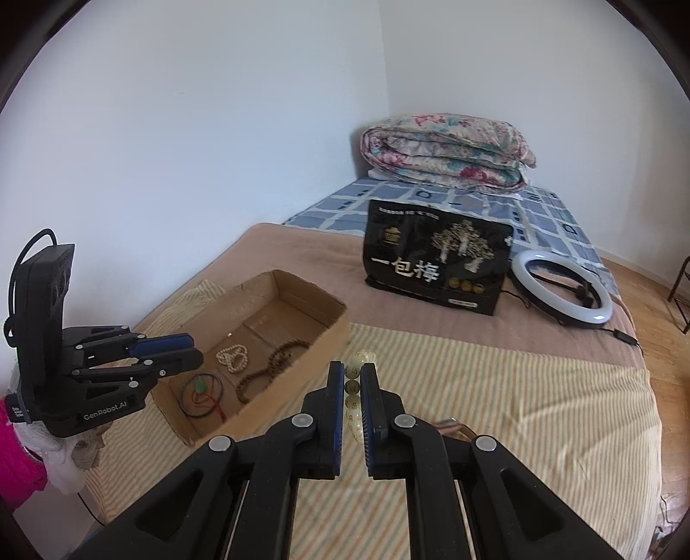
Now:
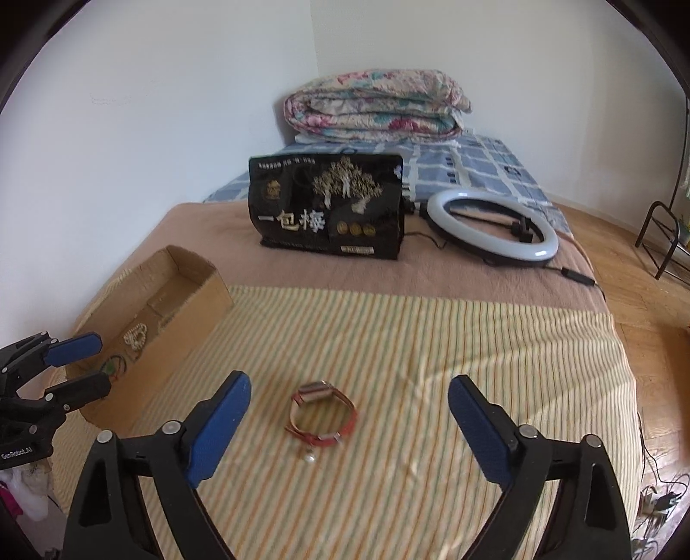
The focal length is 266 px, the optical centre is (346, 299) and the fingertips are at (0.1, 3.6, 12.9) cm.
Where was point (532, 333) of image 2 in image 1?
[593, 384]
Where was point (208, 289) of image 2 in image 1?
[338, 325]
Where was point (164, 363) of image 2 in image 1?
[285, 392]
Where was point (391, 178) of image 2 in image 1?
[502, 245]
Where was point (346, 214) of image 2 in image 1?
[459, 270]
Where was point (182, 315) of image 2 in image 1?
[314, 348]
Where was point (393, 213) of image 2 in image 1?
[498, 275]
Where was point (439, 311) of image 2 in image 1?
[530, 363]
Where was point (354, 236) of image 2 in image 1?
[463, 292]
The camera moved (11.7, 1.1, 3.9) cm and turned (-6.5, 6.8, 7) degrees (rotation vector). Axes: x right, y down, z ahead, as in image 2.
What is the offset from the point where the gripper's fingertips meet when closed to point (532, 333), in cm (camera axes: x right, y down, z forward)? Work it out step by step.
Match in image 1: (593, 384)
Lens distortion: too large to triangulate
Depth by eye ≈ 25.6 cm
Right of the camera ≈ 21.9 cm
Down from the camera ≈ 4.0 cm
From the fingertips = (right, down, depth) - fingertips = (21.9, 4.0, 25.6) - (0.1, 3.6, 12.9) = (21.8, 0.4, 12.7) cm
Between the fingers? no
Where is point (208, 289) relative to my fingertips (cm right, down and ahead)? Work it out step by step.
Match in image 1: (338, 325)
Lens distortion: too large to triangulate
Depth by eye ≈ 28.4 cm
Right of the camera ≈ -16.4 cm
Down from the camera ≈ -1.2 cm
From the fingertips = (right, down, depth) - fingertips = (-16.4, -1.2, 28.4) - (0.1, 3.6, 12.9) = (-16.5, -4.8, 15.5) cm
Between the fingers? no
